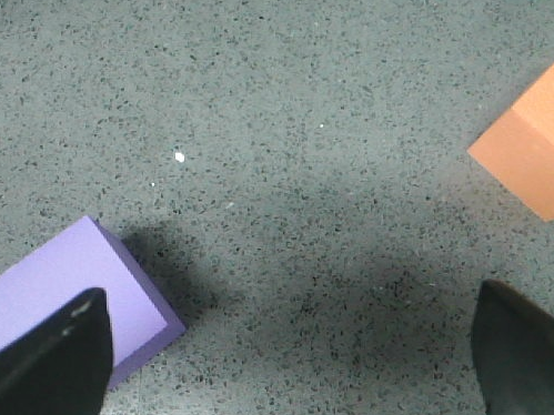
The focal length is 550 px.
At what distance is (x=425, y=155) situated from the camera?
0.316 m

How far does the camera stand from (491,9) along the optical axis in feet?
1.123

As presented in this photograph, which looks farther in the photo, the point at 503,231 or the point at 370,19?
the point at 370,19

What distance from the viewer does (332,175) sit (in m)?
0.311

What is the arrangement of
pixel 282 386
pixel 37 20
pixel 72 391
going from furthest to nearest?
pixel 37 20, pixel 282 386, pixel 72 391

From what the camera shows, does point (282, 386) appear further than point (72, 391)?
Yes

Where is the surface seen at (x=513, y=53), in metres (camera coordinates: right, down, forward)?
(0.148, -0.096, 0.335)

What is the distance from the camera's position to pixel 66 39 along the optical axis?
12.78 inches

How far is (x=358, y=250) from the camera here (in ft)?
0.989

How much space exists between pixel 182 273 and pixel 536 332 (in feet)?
0.733

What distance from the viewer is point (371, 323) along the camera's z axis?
292mm

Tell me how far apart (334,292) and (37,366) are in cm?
22.0

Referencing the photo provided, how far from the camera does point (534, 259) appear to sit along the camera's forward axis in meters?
0.304

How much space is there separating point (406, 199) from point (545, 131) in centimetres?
8.2

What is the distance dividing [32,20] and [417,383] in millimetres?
300

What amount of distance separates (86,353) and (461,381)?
0.233m

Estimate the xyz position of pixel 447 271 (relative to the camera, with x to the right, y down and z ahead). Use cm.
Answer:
(9.4, 3.5, 30.0)

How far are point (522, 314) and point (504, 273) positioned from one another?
0.721ft

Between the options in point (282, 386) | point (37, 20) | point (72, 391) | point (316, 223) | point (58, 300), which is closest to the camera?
point (72, 391)

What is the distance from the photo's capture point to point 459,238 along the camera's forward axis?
1.000 ft

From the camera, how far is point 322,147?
1.033ft

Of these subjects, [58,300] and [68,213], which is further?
[68,213]

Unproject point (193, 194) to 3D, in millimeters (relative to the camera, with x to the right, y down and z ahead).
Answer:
(-46, -7, 305)
